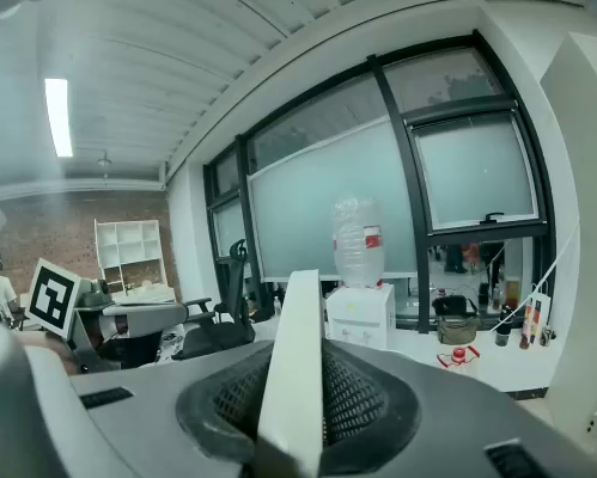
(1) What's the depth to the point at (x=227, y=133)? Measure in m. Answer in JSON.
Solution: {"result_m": 1.92}
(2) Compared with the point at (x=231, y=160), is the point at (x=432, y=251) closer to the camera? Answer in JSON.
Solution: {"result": true}
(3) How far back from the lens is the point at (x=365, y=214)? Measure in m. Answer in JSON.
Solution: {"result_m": 0.77}
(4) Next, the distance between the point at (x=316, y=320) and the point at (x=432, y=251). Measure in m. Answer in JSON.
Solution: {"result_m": 1.44}
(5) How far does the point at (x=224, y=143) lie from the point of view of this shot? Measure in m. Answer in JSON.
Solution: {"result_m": 2.12}
